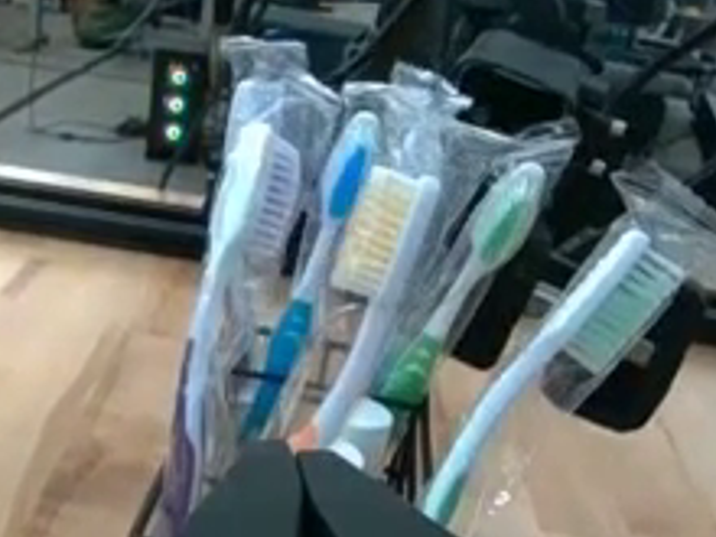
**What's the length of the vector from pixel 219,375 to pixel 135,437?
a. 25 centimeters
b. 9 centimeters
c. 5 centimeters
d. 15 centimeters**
a. 25 centimeters

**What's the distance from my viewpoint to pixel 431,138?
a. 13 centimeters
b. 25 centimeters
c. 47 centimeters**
b. 25 centimeters

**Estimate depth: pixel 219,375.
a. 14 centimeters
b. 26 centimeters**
b. 26 centimeters

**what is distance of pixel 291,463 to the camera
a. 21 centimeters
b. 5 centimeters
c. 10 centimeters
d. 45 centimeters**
c. 10 centimeters

